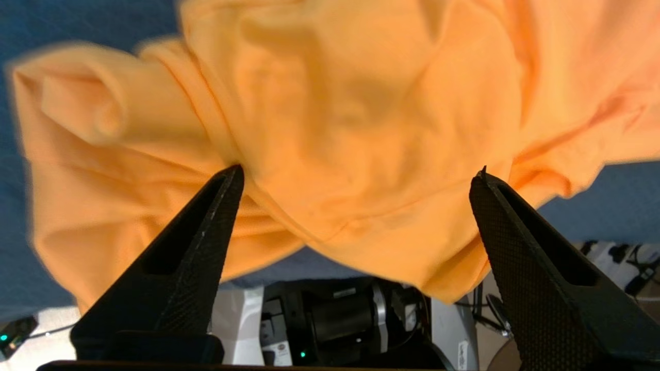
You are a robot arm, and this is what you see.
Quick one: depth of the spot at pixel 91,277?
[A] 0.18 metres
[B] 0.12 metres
B
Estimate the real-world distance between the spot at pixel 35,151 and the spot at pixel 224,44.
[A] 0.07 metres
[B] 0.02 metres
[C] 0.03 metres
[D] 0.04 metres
A
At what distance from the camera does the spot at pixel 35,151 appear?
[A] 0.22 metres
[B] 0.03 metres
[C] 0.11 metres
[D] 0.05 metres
C
